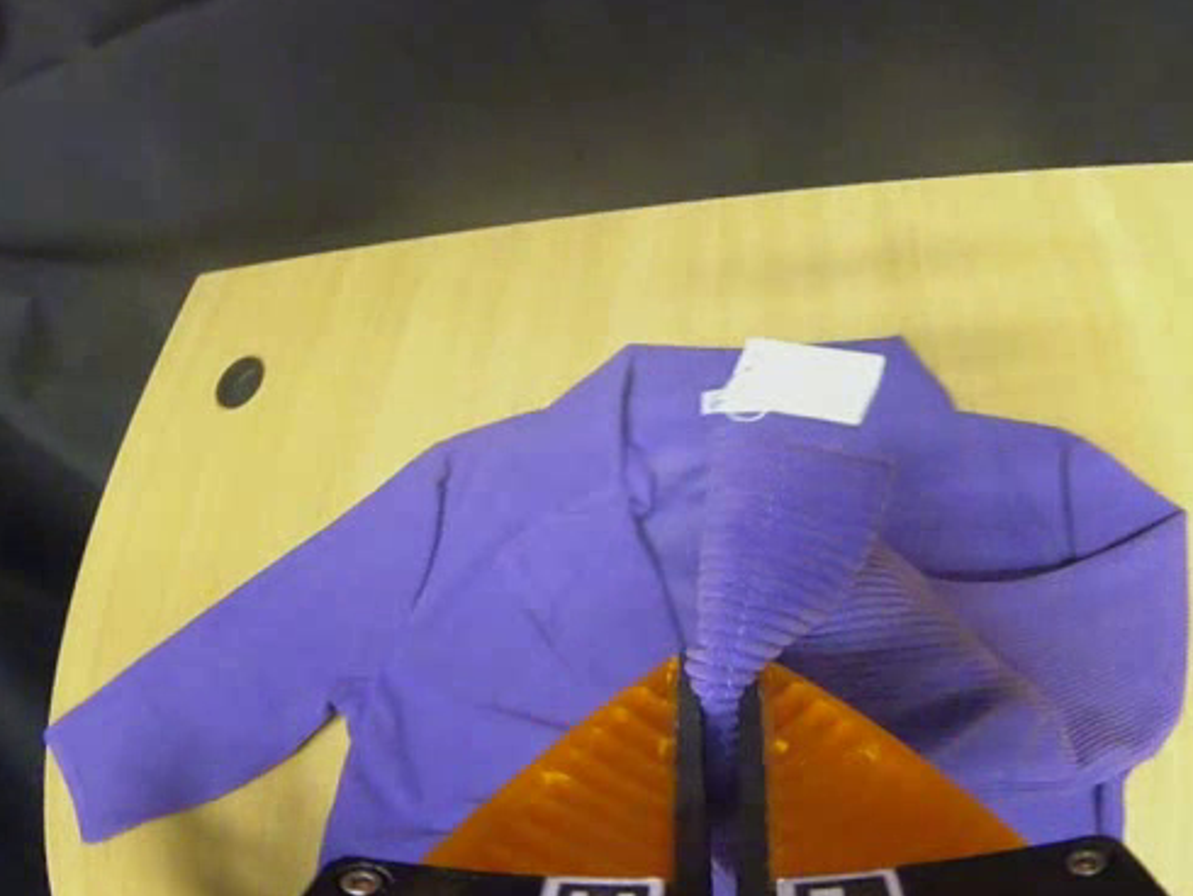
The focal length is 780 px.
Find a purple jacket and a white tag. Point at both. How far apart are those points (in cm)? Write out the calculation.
Purple jacket: at (539, 588), depth: about 40.9 cm
White tag: at (797, 381), depth: about 46.5 cm
Gap across the image: about 19.6 cm
Depth gap = 46.5 - 40.9 = 5.6 cm
Total distance = sqrt(gap across the image^2 + depth gap^2) = sqrt(19.6^2 + 5.6^2) = 20.4 cm
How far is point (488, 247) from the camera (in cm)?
62.1
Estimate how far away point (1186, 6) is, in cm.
33.2
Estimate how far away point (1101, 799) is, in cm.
26.9
